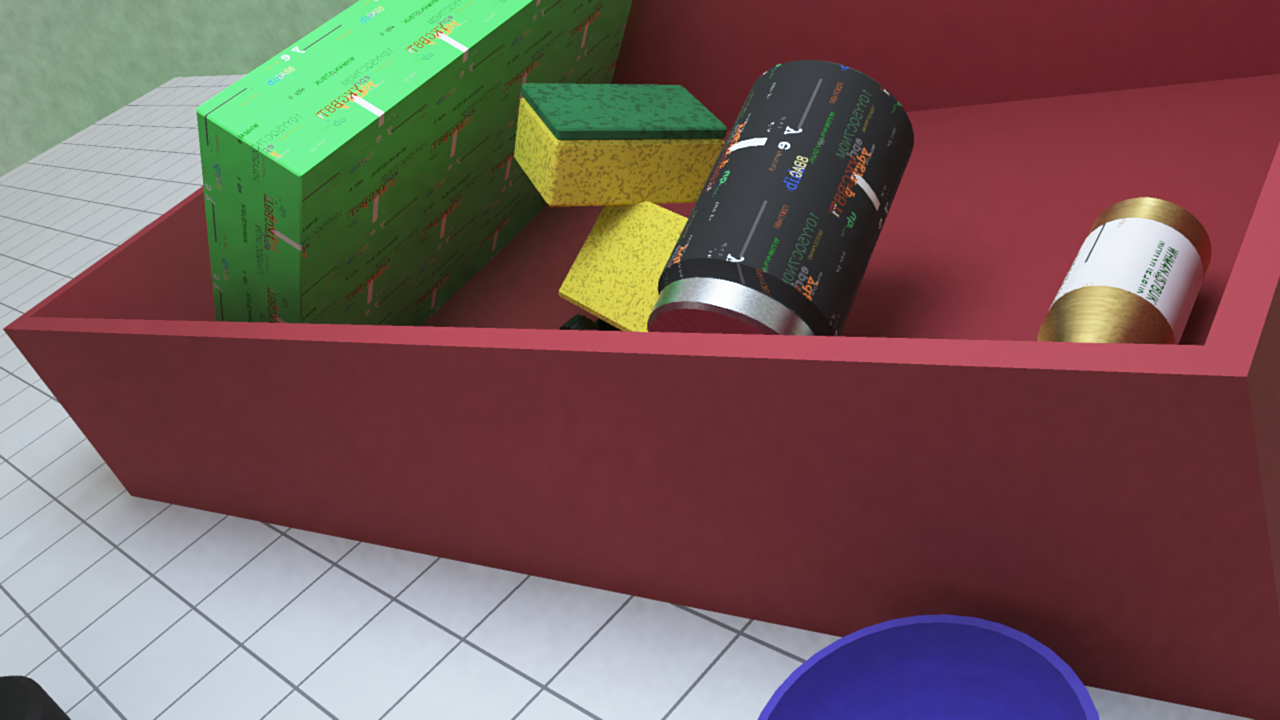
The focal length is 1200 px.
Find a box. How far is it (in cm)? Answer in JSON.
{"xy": [385, 155], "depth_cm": 56.6}
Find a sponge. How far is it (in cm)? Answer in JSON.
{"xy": [616, 143], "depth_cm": 54.9}
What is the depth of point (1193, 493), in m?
0.292
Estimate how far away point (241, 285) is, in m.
0.593
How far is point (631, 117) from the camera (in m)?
0.559
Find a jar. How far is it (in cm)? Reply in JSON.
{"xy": [789, 207], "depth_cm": 45.3}
